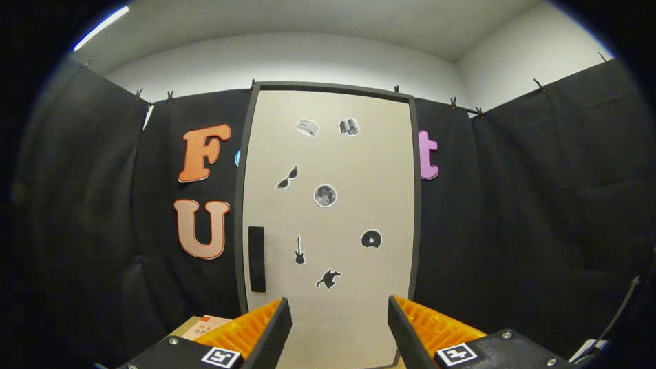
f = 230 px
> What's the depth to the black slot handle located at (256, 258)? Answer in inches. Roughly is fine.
14 in
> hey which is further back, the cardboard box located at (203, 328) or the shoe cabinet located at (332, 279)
The cardboard box
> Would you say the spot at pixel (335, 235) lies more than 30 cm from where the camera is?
Yes
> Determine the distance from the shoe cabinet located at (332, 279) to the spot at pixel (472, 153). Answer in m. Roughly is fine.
1.08 m
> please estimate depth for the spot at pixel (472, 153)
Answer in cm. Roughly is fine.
102 cm
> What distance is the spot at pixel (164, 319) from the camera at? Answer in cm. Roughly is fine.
75 cm
